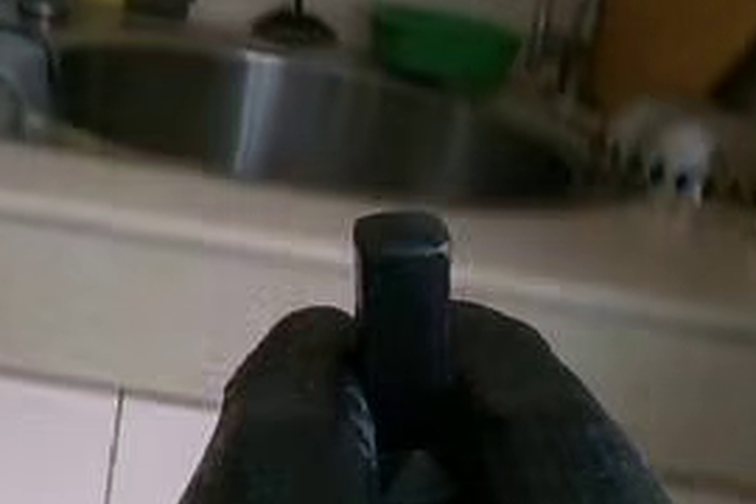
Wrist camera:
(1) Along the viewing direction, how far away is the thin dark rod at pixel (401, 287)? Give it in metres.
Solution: Close to 0.081 metres.
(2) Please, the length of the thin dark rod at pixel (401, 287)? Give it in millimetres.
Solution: Estimated 17 millimetres.
